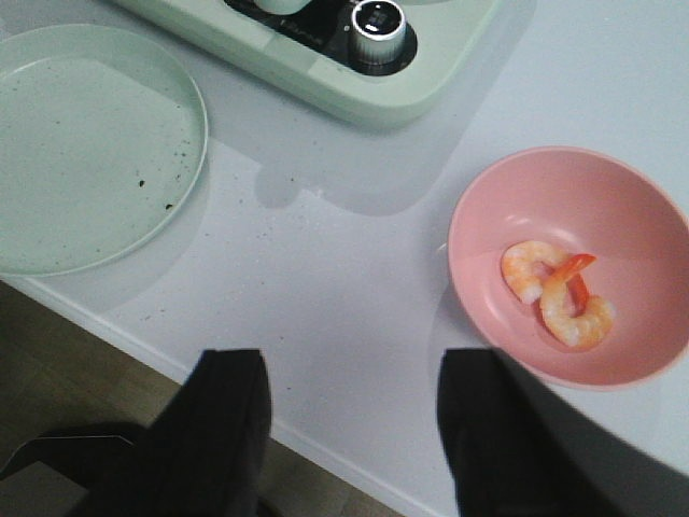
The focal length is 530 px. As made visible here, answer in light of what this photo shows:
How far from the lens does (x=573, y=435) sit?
7.7 cm

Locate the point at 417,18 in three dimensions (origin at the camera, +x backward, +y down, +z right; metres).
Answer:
(-0.333, -0.143, 0.043)

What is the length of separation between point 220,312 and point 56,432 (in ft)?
2.844

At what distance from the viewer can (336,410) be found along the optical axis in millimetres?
294

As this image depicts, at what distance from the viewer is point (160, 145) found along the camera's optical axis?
1.152ft

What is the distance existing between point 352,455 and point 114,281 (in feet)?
0.564

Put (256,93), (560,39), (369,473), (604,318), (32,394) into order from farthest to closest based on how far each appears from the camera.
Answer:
1. (32,394)
2. (560,39)
3. (256,93)
4. (604,318)
5. (369,473)

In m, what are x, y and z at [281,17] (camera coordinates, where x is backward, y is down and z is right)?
(-0.325, -0.140, -0.041)

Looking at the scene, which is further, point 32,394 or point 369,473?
point 32,394

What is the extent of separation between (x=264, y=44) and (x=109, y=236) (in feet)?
0.491

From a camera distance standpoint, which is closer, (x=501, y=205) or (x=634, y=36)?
(x=501, y=205)

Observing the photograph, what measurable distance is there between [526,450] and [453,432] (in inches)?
0.68

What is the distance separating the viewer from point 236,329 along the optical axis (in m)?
0.310

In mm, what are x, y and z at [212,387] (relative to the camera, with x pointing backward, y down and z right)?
(-93, 25, -24)

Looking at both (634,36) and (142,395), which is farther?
(142,395)

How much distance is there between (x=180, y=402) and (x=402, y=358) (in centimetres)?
23.0

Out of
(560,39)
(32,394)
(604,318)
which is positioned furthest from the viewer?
(32,394)

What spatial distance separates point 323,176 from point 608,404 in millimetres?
221

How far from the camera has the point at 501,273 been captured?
32.2cm

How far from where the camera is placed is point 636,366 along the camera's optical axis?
26.6cm

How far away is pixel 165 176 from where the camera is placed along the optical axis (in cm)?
34.3

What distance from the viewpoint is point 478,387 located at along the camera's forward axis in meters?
0.095

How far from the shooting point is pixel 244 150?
357 millimetres
